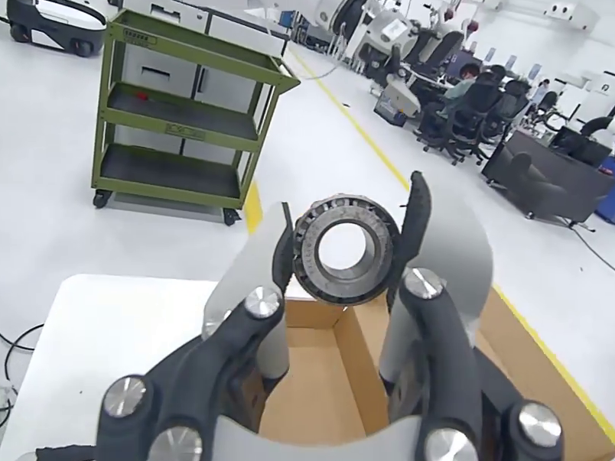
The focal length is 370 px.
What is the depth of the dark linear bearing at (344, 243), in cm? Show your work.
True size: about 3.6 cm
Endpoints: (332, 304), (354, 196)
Apparent size = sqrt((354 - 332)^2 + (304 - 196)^2) = 110 px
Depth = focal length * true size / apparent size = 370 * 3.6 / 110 = 12.1 cm
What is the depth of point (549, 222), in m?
3.361
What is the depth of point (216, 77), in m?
1.678
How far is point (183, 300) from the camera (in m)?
0.598
